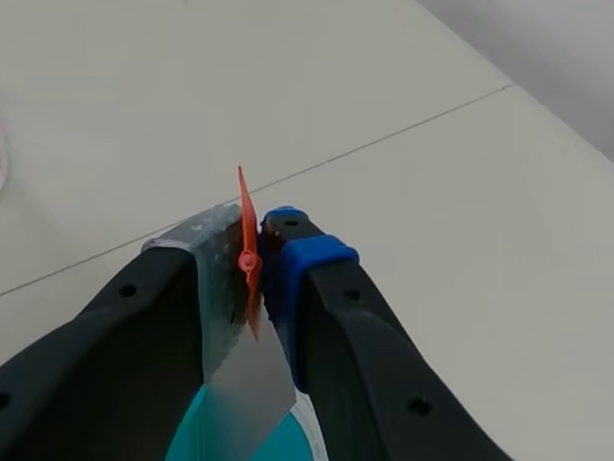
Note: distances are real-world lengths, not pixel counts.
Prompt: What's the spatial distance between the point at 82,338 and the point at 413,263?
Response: 28.1 centimeters

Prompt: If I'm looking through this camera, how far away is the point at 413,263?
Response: 34.1 centimeters

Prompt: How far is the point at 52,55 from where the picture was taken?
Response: 39.3 centimeters

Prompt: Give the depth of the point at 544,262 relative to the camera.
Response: 35.8 centimeters

